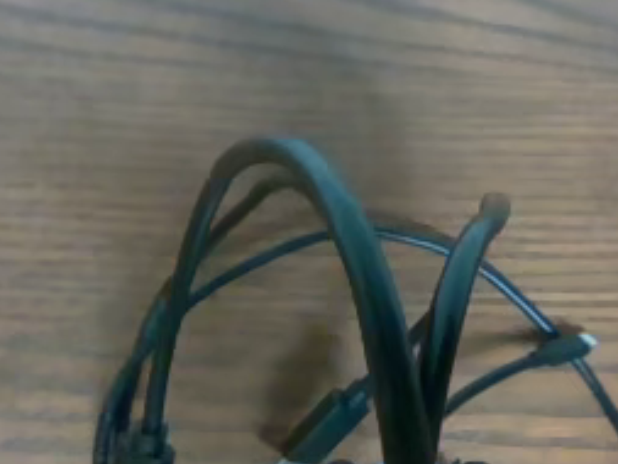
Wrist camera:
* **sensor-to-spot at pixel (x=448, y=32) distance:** 340 mm
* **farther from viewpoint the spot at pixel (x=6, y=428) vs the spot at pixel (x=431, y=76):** The spot at pixel (x=431, y=76)
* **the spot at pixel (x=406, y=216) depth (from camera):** 309 mm
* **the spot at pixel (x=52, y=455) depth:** 268 mm
